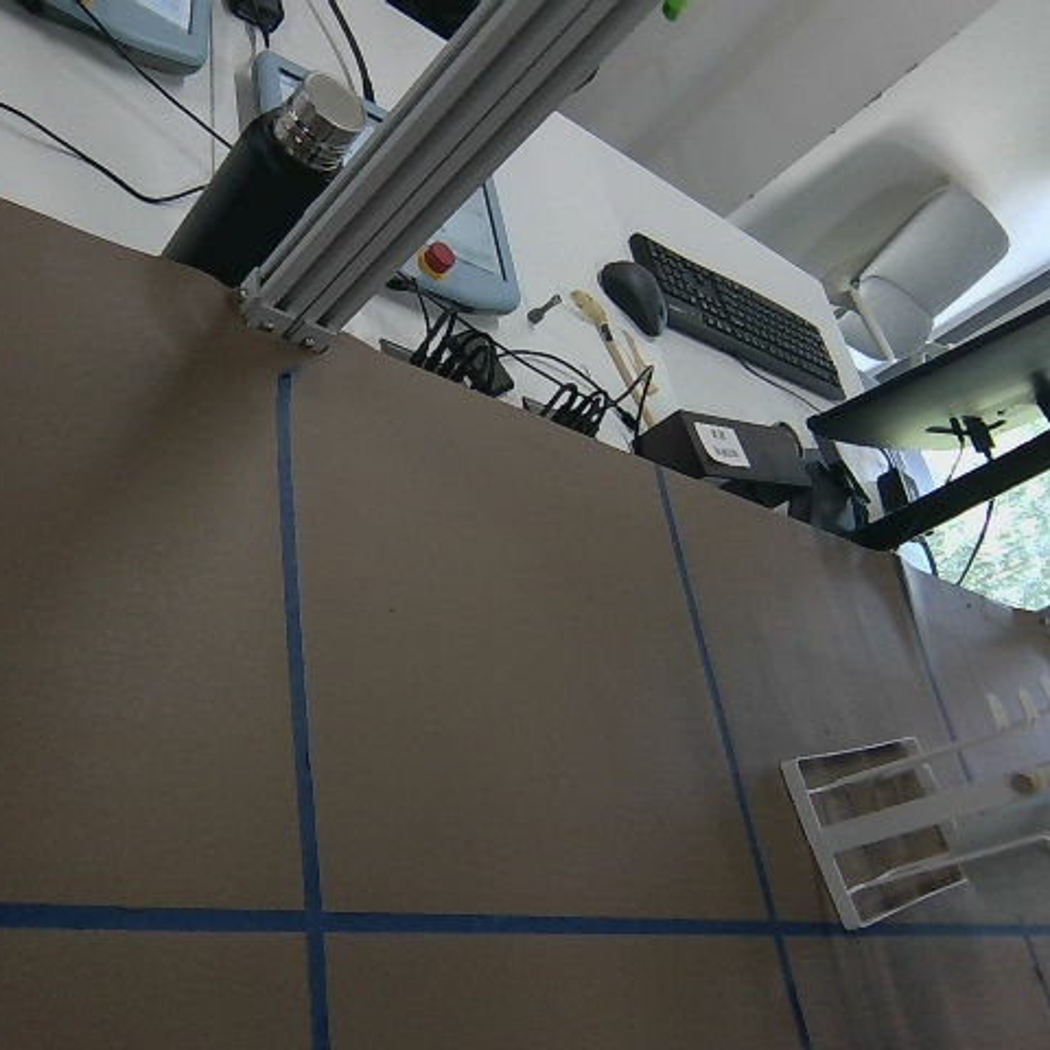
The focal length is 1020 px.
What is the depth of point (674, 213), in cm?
149.4
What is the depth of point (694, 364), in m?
1.308
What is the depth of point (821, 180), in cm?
231.2
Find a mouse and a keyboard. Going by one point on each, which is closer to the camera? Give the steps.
Mouse: pixel (624, 283), depth ≈ 123.7 cm
Keyboard: pixel (712, 307), depth ≈ 138.2 cm
Depths: 123.7 < 138.2
Answer: mouse
